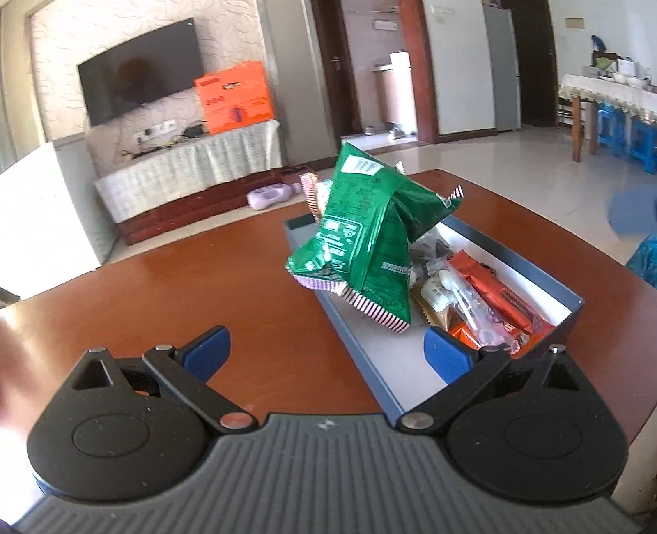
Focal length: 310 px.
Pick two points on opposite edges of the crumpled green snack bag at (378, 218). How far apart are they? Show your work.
Actual size ≈ 11.2 cm
Opposite edges: (345, 299), (399, 170)
Size in the image = √((399 − 345)² + (299 − 170)²) = 140 px
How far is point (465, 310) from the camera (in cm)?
22.1
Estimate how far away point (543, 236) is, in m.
0.33
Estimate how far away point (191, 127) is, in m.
1.89
